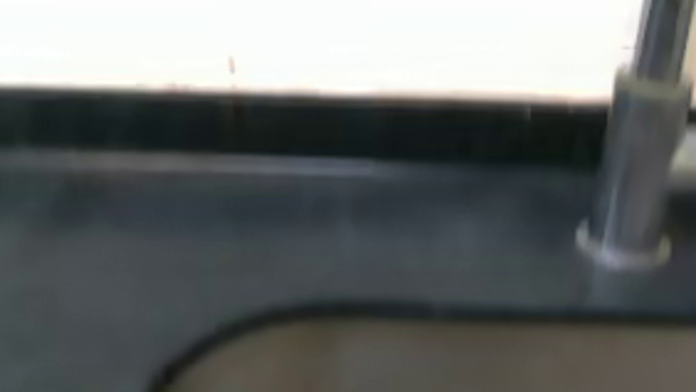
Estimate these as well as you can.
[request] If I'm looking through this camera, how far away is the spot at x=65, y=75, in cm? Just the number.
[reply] 50.3
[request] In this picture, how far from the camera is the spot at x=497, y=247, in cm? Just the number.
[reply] 42.6
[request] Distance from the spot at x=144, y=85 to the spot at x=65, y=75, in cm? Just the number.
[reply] 5.0
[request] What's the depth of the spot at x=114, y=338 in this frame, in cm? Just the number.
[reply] 36.5
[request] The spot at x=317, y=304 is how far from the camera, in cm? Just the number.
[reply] 38.5
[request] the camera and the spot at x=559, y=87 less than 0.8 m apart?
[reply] Yep.
